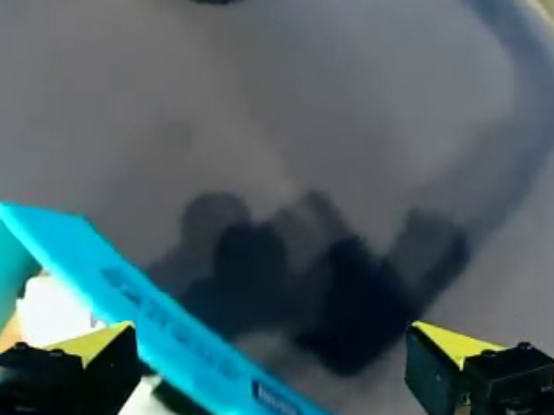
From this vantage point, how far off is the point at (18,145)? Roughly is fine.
0.35 meters
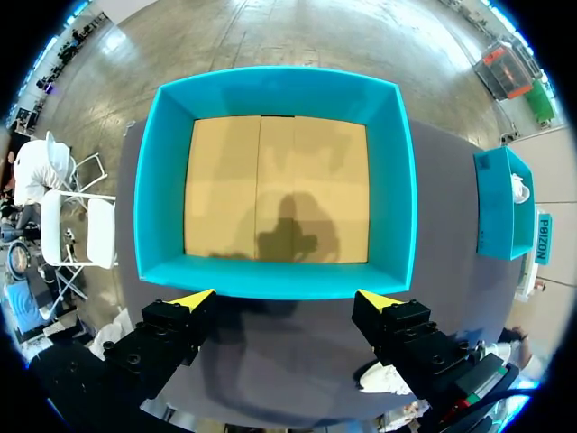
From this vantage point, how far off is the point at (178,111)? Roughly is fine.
0.26 meters
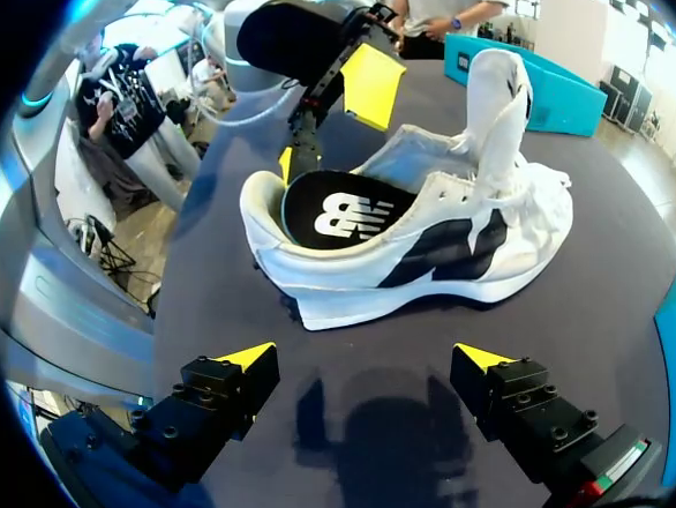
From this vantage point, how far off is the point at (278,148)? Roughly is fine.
0.38 meters
